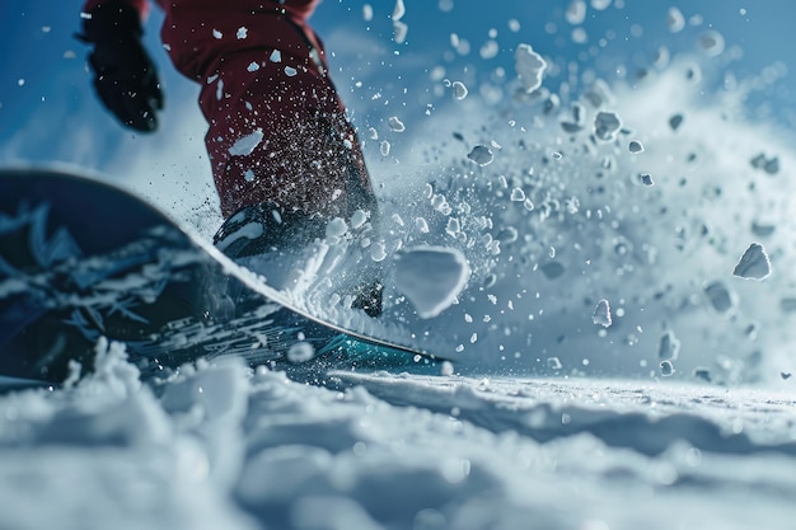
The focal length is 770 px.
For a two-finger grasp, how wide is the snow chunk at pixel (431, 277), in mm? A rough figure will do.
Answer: 85
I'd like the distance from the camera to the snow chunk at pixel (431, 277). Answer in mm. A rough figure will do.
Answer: 881
